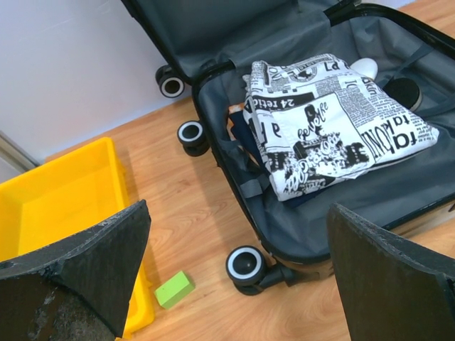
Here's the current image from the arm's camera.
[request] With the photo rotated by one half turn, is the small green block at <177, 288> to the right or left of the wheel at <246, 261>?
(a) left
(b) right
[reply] (b) right
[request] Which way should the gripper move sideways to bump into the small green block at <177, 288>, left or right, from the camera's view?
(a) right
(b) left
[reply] (b) left
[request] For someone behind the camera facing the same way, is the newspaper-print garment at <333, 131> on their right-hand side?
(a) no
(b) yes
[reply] (b) yes
